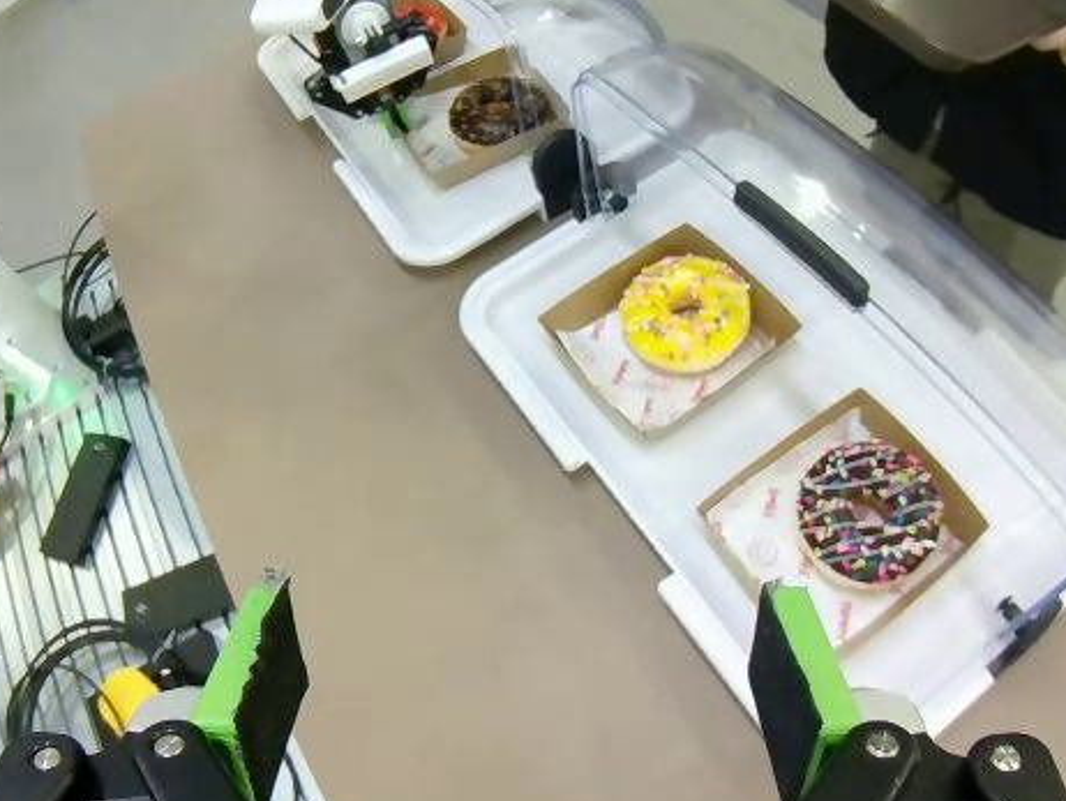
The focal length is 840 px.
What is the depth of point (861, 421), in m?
0.515
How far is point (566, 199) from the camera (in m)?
0.667
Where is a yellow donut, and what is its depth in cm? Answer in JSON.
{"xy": [684, 310], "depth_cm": 58.8}
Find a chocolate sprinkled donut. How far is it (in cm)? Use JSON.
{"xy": [485, 114], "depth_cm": 75.6}
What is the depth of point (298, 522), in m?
0.604
